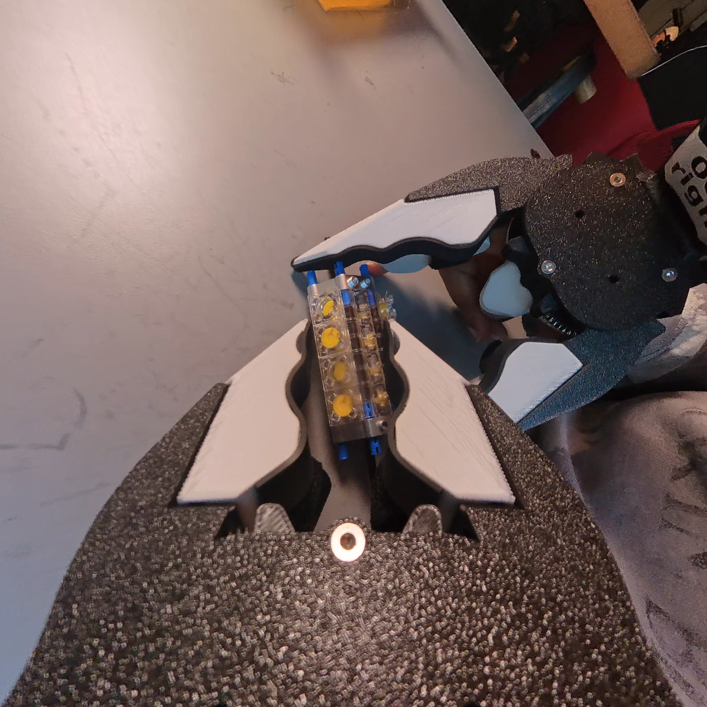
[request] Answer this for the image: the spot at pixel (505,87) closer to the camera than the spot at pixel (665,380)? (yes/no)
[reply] No
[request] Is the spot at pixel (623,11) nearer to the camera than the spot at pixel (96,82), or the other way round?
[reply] spot at pixel (96,82)
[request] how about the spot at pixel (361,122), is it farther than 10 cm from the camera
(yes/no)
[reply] Yes
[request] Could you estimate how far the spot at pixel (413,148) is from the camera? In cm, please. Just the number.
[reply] 26.8
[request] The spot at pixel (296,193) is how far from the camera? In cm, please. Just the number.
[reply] 18.2
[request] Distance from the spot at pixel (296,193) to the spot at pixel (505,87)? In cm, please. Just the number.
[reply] 56.2
